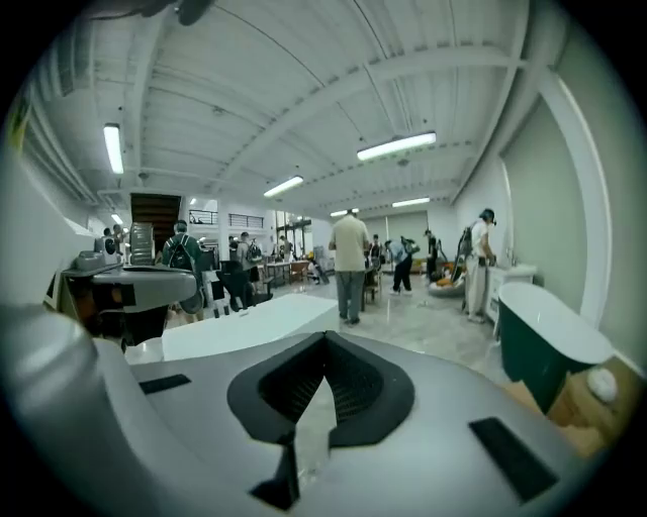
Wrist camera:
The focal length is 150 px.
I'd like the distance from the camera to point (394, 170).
3.13 m
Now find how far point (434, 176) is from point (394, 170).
1.22 m
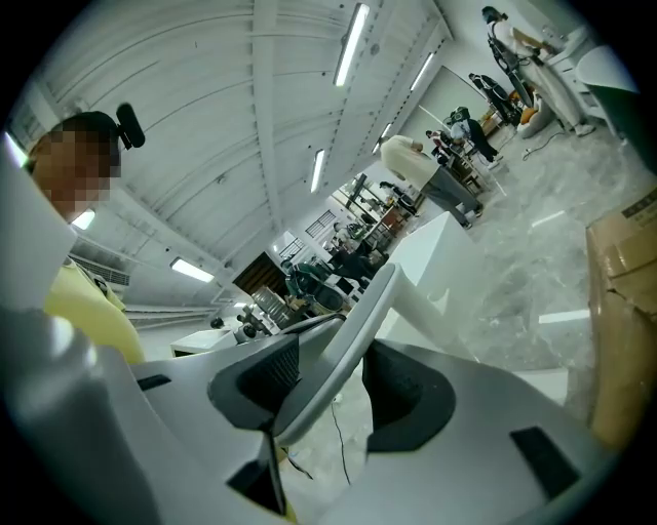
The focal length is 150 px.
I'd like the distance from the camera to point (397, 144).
1.51 m
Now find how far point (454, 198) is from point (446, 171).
0.36 m
